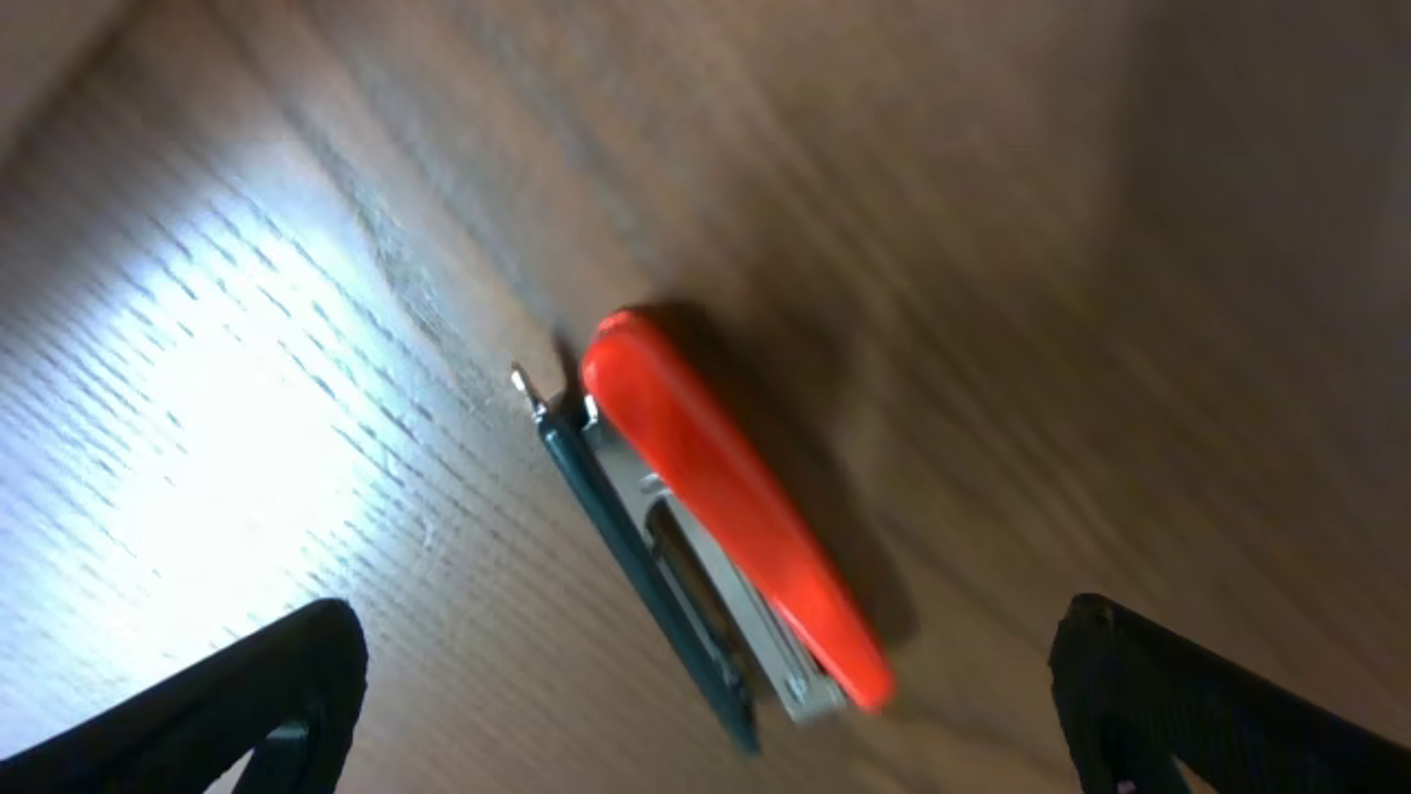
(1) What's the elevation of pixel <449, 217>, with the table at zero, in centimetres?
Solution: 0.0 centimeters
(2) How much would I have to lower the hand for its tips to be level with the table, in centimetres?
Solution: 7.0 centimeters
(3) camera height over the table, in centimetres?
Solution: 15.2 centimeters
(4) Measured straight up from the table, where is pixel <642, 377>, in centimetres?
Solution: 2.0 centimeters
